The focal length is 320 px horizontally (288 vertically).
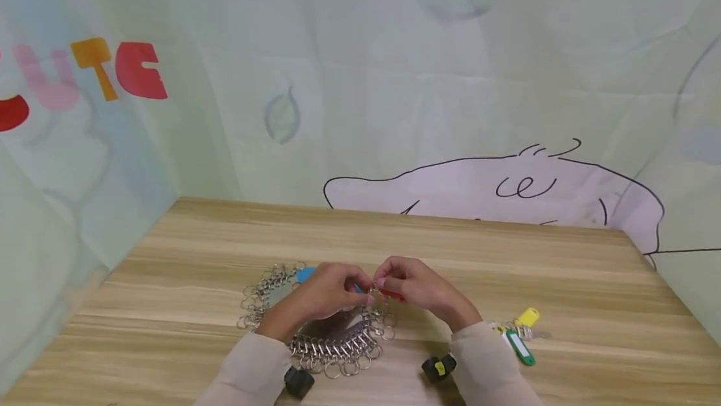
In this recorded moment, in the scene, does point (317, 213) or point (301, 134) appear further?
point (317, 213)

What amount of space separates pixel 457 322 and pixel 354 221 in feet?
1.058

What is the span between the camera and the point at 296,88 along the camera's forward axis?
52.2cm

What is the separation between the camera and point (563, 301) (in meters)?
0.551

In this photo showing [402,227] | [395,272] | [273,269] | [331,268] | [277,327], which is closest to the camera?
[277,327]

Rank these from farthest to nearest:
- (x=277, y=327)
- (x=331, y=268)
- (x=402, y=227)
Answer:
(x=402, y=227), (x=331, y=268), (x=277, y=327)

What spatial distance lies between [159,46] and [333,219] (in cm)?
43.8

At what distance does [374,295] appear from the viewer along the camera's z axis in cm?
49.8

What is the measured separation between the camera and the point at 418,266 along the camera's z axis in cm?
45.0

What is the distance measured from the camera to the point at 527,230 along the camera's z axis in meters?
0.680

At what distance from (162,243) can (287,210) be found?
0.234 meters

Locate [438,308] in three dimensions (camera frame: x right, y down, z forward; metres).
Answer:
(0.102, 0.151, 0.414)

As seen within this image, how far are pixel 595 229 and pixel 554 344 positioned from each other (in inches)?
13.38

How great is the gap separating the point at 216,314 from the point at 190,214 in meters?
0.258

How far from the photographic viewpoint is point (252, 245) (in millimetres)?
598

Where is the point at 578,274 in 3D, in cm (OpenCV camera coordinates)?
(41.3, 14.9, 59.7)

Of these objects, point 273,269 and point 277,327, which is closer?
point 277,327

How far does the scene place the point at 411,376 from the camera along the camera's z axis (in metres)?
0.443

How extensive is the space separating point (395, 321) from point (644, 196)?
56.9 cm

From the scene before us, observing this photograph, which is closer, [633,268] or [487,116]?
[487,116]

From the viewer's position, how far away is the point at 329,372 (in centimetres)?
44.0

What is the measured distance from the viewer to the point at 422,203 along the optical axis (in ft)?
2.257

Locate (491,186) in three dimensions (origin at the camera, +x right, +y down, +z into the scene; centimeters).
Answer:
(26.8, -3.9, 64.2)
